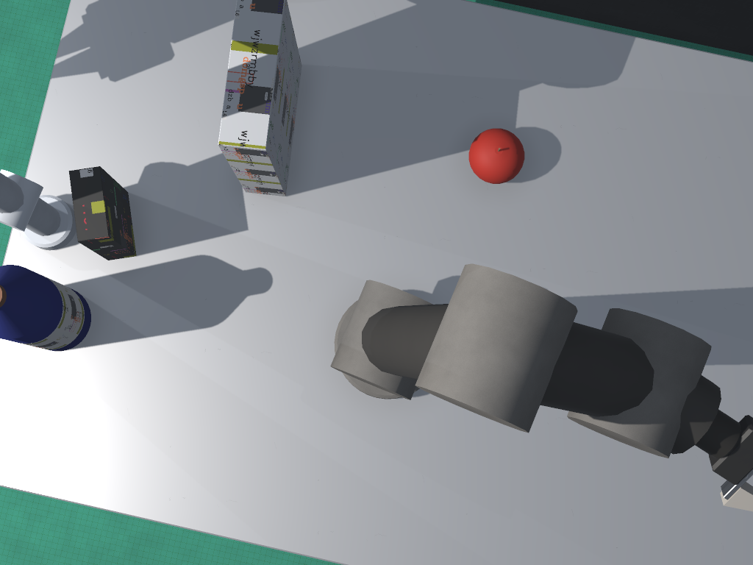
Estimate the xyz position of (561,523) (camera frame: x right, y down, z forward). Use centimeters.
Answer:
(24.5, 32.0, 171.5)

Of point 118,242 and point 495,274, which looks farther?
point 118,242

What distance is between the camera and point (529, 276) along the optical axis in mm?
1753

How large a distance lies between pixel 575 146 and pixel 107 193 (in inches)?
24.93

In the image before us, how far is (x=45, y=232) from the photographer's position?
5.604 feet

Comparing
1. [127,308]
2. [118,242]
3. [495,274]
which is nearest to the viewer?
[495,274]

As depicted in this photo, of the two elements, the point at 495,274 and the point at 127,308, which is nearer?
the point at 495,274

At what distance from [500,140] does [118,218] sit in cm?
50.9

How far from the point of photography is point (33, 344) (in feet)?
5.287

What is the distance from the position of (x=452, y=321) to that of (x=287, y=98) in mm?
609

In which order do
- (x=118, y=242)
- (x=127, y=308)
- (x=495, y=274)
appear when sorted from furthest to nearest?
(x=127, y=308)
(x=118, y=242)
(x=495, y=274)

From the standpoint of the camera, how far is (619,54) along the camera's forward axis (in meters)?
1.787

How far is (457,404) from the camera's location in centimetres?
118.0

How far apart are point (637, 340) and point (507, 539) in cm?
53.9

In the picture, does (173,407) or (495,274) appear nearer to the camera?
(495,274)

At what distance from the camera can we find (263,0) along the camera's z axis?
4.899ft

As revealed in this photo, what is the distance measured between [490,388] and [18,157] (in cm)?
184.8

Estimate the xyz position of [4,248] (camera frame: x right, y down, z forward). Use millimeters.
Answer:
(-774, -71, 2686)

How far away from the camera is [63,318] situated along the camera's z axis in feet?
5.268

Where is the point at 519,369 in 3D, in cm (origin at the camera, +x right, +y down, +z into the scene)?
(12.3, 7.5, 111.0)

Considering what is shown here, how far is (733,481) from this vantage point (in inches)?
52.27

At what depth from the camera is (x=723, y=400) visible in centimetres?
173.2

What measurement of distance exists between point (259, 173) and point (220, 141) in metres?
0.154
